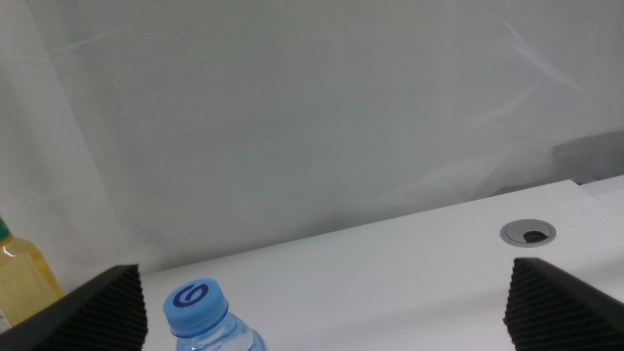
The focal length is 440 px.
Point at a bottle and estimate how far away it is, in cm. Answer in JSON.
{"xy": [209, 330], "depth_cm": 22.5}
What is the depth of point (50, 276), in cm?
48.9
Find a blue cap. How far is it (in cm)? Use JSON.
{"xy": [196, 303], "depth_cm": 22.5}
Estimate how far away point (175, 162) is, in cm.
56.1
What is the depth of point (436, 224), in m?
0.546
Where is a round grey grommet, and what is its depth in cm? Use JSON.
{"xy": [525, 233], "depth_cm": 48.2}
